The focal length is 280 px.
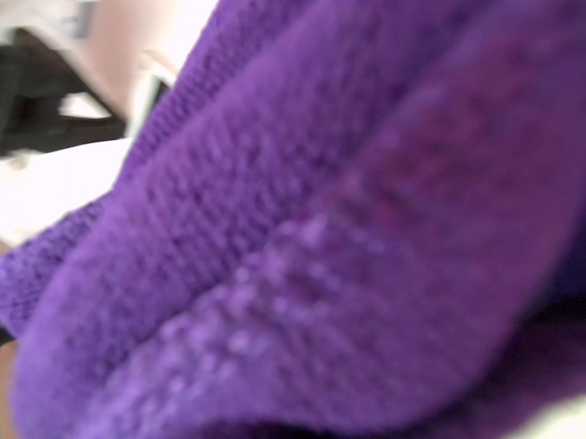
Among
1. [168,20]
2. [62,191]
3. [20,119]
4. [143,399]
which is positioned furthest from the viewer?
[62,191]

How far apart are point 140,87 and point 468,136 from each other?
10.52 inches

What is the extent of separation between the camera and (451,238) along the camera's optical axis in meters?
0.064

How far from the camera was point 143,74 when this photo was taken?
23.7 cm

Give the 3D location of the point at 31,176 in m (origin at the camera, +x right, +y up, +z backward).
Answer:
(-0.350, 0.055, -0.330)

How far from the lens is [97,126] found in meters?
0.225

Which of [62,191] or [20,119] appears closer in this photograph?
[20,119]

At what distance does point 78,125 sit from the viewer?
0.210 metres

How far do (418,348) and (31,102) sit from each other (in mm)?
246

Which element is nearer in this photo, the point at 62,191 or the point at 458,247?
the point at 458,247

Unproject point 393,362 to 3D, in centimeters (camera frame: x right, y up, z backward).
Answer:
(2.1, -2.9, -6.5)

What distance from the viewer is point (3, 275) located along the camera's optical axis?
0.055 m

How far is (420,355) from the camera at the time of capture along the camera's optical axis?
66mm

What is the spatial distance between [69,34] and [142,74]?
0.387ft

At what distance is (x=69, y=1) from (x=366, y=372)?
394 millimetres

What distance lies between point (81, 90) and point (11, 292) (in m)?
0.201

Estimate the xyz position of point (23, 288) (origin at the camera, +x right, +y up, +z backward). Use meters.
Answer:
(-0.060, -0.015, -0.055)

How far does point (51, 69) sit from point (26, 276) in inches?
7.30

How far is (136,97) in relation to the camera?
24.3 centimetres

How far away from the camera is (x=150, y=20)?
0.226 metres

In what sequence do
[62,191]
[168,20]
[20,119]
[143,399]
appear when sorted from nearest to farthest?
1. [143,399]
2. [20,119]
3. [168,20]
4. [62,191]

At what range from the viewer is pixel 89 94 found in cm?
20.4
